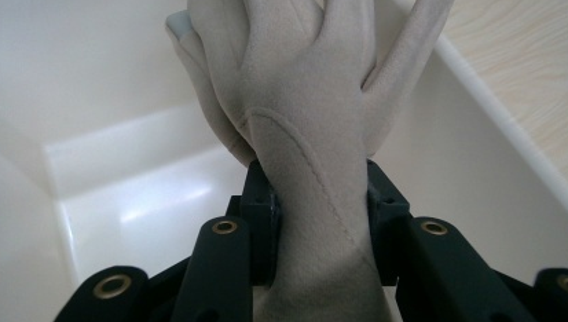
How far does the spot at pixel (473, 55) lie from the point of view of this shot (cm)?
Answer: 32.1 centimetres.
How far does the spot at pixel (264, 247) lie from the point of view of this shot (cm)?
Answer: 7.7 centimetres.
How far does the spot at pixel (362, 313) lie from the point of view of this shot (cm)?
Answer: 7.4 centimetres.
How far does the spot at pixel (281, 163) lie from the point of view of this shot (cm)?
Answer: 8.5 centimetres.
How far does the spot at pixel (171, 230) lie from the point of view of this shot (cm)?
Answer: 22.9 centimetres.
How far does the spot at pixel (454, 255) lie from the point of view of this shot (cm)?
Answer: 6.2 centimetres.
